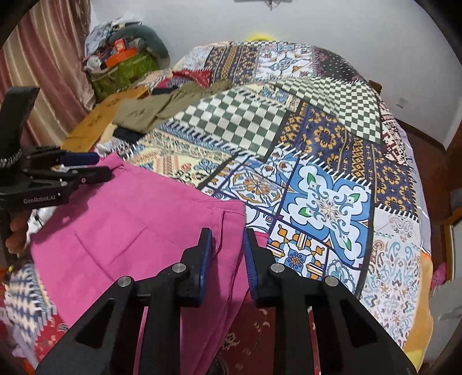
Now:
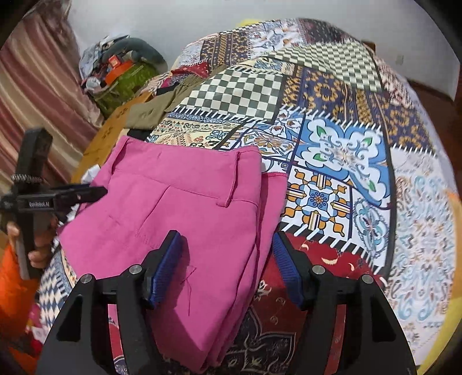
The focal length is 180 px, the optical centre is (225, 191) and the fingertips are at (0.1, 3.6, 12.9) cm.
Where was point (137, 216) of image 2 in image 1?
[108, 252]
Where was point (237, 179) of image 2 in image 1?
[220, 243]
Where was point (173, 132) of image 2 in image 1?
[161, 147]
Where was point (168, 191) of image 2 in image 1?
[144, 233]
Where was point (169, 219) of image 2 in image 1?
[141, 264]
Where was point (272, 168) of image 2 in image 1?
[256, 221]
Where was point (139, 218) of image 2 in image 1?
[110, 256]
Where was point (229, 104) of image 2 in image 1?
[224, 131]
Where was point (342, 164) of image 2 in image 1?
[324, 220]
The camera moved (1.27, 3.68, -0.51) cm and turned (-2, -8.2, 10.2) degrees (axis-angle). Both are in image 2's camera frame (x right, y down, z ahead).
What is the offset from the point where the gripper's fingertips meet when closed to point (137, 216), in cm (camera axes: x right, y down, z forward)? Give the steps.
In image 1: (108, 252)
Lens distortion: too large to triangulate
Depth by eye: about 14.0 cm
Right of the camera: about -7.6 cm
Down from the camera: about 2.1 cm
Offset = (right, down, depth) - fingertips = (-7.6, 2.1, 14.0) - (0.1, 3.6, 12.9) = (-7.7, -1.5, 1.1) cm
Between the fingers? no
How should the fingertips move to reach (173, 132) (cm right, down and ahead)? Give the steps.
In image 1: (161, 147)
Lens distortion: too large to triangulate
Depth by eye: about 28.4 cm
Right of the camera: about -8.9 cm
Down from the camera: about -10.0 cm
Offset = (right, down, depth) - fingertips = (-8.9, -10.0, 28.4) - (0.1, 3.6, 12.9) = (-9.0, -13.6, 15.5) cm
Between the fingers? no
